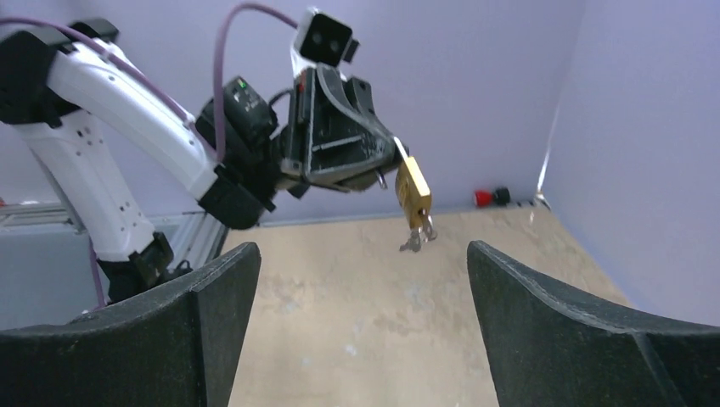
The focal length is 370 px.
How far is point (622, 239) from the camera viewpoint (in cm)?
61.4

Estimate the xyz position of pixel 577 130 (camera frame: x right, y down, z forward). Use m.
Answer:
(0.413, -0.156, 0.717)

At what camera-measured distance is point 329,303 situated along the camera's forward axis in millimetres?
615

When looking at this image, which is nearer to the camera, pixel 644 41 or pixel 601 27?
pixel 644 41

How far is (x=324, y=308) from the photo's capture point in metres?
0.61

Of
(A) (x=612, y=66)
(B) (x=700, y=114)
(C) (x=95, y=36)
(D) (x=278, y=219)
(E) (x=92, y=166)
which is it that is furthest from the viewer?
(D) (x=278, y=219)

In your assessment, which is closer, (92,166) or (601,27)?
(92,166)

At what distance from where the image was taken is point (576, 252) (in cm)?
69.7

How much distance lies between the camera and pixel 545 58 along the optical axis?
0.71 metres

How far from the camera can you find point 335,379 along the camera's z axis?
50.1 centimetres

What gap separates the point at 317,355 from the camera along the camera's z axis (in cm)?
53.5

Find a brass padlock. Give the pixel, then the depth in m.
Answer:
(413,193), 0.225 m

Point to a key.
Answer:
(416, 240)

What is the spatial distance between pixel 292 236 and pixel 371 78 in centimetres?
35.6

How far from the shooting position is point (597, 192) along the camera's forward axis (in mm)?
672

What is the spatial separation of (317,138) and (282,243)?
494 mm

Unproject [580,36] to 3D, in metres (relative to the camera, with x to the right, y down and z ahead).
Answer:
(0.402, -0.326, 0.687)

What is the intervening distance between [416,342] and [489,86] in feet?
1.69

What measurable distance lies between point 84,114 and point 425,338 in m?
0.53
